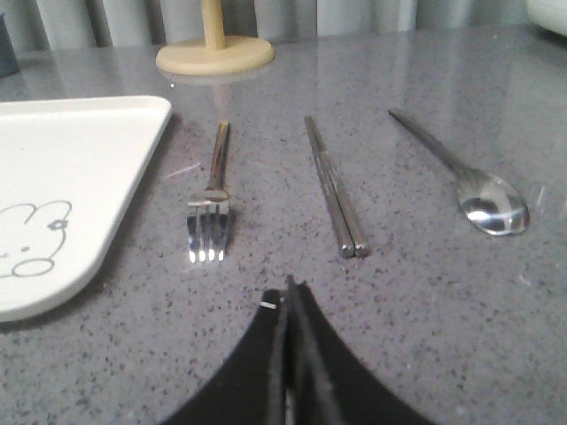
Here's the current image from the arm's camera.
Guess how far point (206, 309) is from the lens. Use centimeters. Around 19.8 cm
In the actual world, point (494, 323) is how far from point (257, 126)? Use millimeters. Around 252 mm
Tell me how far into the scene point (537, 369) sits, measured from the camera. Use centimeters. Around 16.4 cm
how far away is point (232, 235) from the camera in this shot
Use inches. Around 9.6 in
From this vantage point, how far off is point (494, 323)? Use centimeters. Around 18.4 cm
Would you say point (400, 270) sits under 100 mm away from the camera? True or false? False
